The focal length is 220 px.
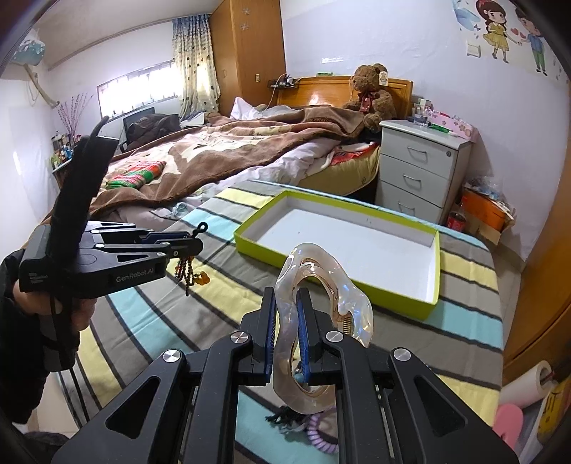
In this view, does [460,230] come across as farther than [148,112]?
No

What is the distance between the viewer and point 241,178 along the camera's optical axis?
2.226ft

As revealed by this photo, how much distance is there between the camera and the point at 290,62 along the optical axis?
5.693 feet

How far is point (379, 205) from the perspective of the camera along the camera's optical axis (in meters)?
1.102

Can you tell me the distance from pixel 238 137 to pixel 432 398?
1.407 m

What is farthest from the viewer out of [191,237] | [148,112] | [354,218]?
[148,112]

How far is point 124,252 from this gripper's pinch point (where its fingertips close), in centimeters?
12.2

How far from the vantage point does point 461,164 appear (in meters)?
0.738

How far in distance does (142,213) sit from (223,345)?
2.087ft

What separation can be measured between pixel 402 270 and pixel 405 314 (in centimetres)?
7.4

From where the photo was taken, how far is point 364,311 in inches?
3.87

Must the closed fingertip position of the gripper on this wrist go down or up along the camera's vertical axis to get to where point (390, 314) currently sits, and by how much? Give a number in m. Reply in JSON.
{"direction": "down", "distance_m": 0.050}

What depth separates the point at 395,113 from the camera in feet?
3.260

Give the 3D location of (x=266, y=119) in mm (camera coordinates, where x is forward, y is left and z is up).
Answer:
(1368, 125, 841)

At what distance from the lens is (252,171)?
717mm

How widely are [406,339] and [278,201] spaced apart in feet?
0.980

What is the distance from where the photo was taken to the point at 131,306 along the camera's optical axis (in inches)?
9.73

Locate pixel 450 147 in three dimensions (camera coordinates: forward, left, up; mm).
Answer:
(636, -668, 371)

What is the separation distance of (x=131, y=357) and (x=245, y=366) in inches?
9.05

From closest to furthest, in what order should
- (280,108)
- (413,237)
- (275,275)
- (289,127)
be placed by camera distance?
1. (275,275)
2. (413,237)
3. (289,127)
4. (280,108)

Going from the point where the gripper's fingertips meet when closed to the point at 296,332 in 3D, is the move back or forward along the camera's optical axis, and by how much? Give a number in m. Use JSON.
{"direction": "back", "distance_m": 0.033}

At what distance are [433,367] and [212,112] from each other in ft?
9.247

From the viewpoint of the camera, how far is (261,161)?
32.28 inches

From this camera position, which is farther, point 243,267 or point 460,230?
point 460,230

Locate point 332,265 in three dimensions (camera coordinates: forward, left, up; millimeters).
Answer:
(119, -27, -14)

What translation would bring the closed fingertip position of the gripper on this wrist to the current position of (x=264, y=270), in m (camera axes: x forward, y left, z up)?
(0.163, 0.027, -0.005)

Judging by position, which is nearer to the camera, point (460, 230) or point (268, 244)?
point (268, 244)
